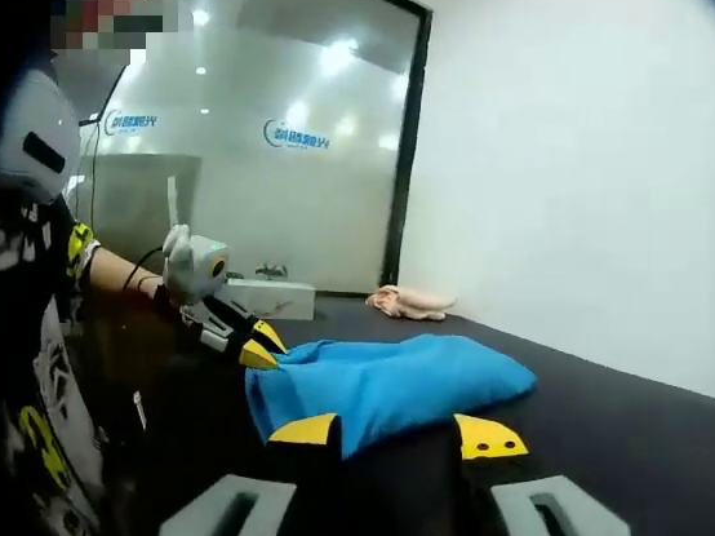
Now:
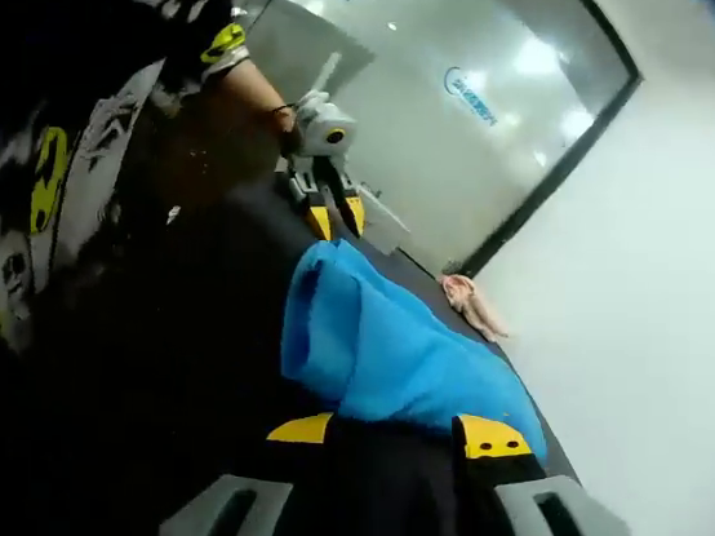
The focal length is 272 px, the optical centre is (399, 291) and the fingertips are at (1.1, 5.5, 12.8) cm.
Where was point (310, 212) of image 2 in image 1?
[243, 351]
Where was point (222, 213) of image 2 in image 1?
[172, 377]
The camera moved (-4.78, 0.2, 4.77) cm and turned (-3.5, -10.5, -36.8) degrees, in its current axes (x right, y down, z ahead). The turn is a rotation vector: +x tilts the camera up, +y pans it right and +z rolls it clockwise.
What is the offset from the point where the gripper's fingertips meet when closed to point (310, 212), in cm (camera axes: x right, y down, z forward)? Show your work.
In image 1: (243, 351)
Lens distortion: too large to triangulate
Depth by eye: about 30.2 cm
Right of the camera: about -10.5 cm
Down from the camera: about -9.4 cm
Offset = (right, down, depth) - fingertips = (-10.5, -9.4, 30.2) - (1.1, 5.5, 12.8) = (-11.6, -14.9, 17.4) cm
Would the fingertips close on that exact spot? no
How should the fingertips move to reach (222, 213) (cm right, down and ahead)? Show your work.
In image 1: (172, 377)
Lens distortion: too large to triangulate
Depth by eye: about 19.2 cm
Right of the camera: about -15.2 cm
Down from the camera: about -6.7 cm
Offset = (right, down, depth) - fingertips = (-15.2, -6.7, 19.2) - (1.1, 5.5, 12.8) = (-16.3, -12.2, 6.4) cm
Would the fingertips close on that exact spot? no
